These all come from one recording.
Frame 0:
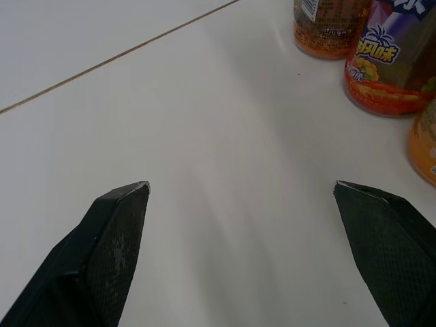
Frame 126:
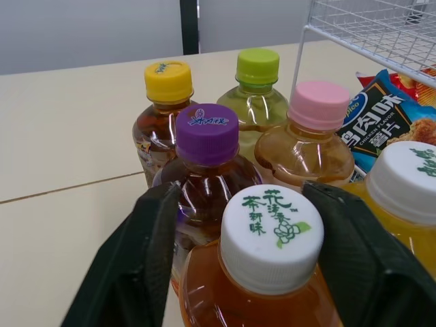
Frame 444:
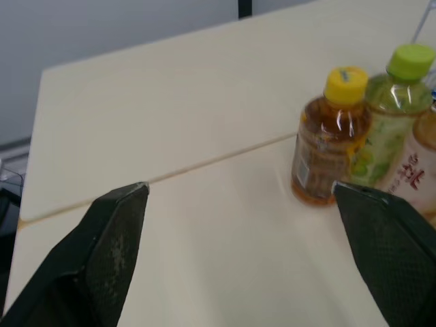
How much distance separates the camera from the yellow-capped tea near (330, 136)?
248 millimeters.
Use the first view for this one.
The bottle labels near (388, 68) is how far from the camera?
That's 149 millimeters.
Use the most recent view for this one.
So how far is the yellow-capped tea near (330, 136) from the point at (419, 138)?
67 millimeters
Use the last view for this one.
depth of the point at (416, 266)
About 61 millimeters.
